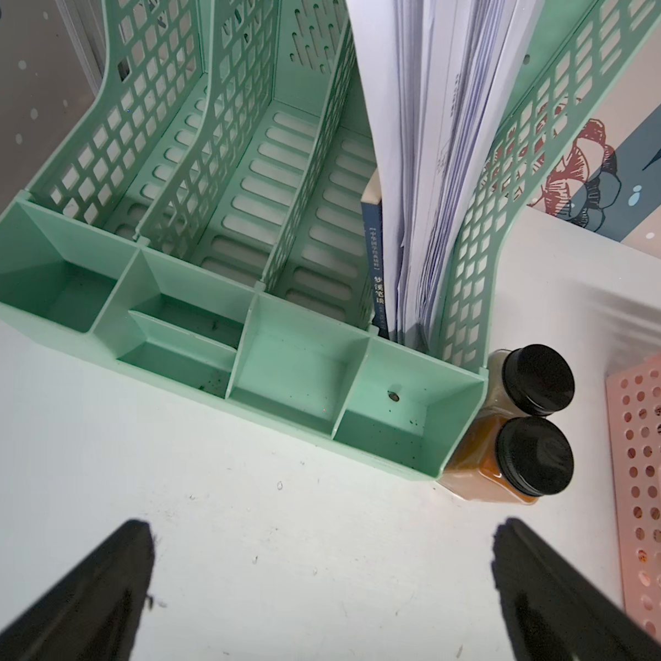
> Is the lid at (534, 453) less wide than 2 cm?
no
> Keeping the camera still, which direction would the lid have to move to be centred left-to-right in the image? Answer left or right.
left
